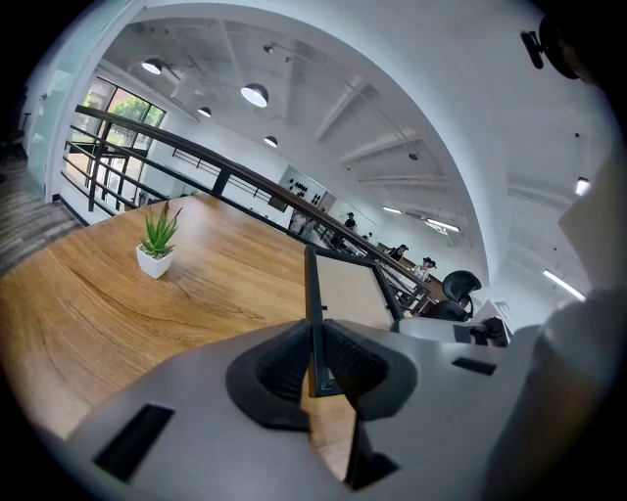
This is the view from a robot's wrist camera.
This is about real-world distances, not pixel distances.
### Could you work out the distance between the spot at <257, 134> and the spot at <239, 171>?
5.050 m.

### Am I right that the spot at <210, 340> is closer to the camera than the spot at <251, 248>, or not? Yes or no?
Yes.

### is the spot at <318, 303> closer than 0.2 m to the camera
Yes or no?
Yes.

### Tell me which of the spot at <257, 134> and the spot at <288, 294> sits nearer to the lens.
The spot at <288, 294>.

